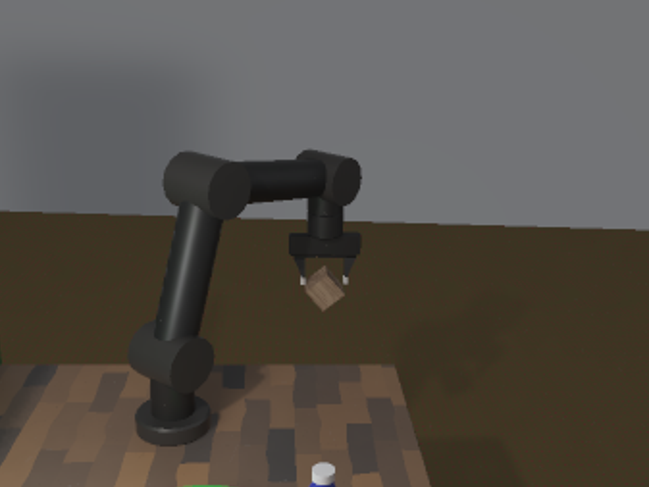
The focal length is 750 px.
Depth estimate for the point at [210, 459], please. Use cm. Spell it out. one hundred twenty-five centimetres
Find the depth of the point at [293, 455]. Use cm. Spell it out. one hundred twenty-seven centimetres
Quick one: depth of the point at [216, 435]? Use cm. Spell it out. one hundred thirty-two centimetres
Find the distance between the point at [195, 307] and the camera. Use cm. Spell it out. one hundred twenty-six centimetres
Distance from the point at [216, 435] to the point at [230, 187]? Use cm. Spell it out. forty-four centimetres
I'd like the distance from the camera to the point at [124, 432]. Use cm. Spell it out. one hundred thirty-two centimetres
